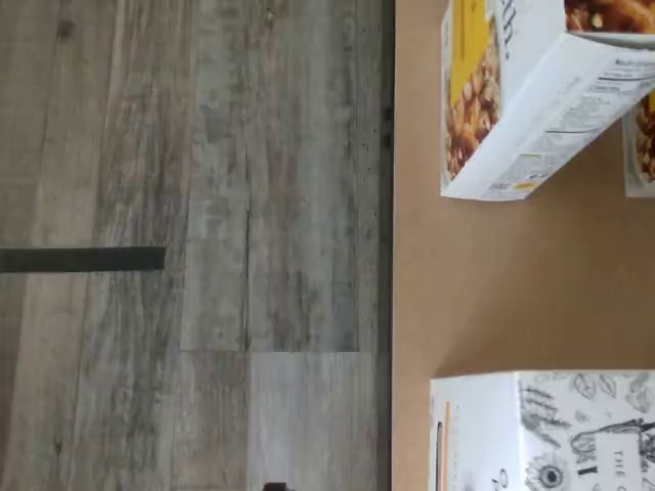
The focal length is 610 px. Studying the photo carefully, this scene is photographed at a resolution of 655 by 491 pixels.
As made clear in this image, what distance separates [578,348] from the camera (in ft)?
1.327

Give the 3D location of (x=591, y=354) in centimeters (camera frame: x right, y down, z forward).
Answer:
(16.6, 6.4, 40.4)

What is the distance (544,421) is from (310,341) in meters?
0.272

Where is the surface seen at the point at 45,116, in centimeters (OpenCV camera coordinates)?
(-23.4, -11.3, 50.1)

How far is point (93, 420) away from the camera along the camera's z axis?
45.1 centimetres

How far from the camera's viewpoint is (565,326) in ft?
1.335

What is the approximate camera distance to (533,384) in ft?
0.717

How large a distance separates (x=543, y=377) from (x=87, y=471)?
354 millimetres

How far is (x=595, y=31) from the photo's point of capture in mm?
228

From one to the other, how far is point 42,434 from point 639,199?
1.485 feet

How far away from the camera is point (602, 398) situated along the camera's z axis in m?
0.216

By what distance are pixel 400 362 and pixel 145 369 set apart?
194mm

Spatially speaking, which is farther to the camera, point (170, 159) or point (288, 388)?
point (170, 159)

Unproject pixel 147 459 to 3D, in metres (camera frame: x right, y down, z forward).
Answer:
(-0.135, 0.146, 0.447)

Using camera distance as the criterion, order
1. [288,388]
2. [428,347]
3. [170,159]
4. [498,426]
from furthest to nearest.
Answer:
[170,159], [288,388], [428,347], [498,426]

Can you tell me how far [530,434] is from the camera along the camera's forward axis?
0.214 meters

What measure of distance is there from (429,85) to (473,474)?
276mm

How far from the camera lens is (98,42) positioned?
20.37 inches

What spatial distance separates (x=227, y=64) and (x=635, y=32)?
14.17 inches

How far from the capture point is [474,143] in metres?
0.342

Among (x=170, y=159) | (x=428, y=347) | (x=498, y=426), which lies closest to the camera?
(x=498, y=426)

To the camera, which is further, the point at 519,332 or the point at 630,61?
the point at 519,332

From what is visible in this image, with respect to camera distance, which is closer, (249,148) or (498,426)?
(498,426)
